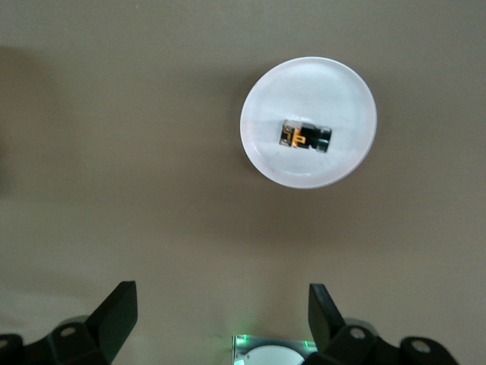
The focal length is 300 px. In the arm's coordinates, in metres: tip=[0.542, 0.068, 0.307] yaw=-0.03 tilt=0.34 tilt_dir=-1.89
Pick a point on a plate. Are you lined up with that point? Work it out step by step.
Plate: at (348, 155)
Spot straight below the gripper: (255, 138)
Gap right in the picture ≈ 0.137 m
Gap up in the picture ≈ -0.022 m
Picture right, in the arm's axes = (cos(yaw), sin(yaw)) = (cos(-0.03), sin(-0.03)) = (1.000, -0.030)
Picture up, in the arm's axes = (-sin(yaw), cos(yaw)) = (0.030, 1.000)
Move = gap right × picture right + gap up × picture up = 0.137 × (1.000, -0.030) + (-0.022) × (0.030, 1.000) = (0.136, -0.026) m
Goal = tip + move = (0.542, 0.068) + (0.136, -0.026) = (0.678, 0.042) m
Distance to move = √(0.136² + (-0.026)²) = 0.138 m
Lined up (within 0.02 m)? 0.138 ≥ 0.02, so no
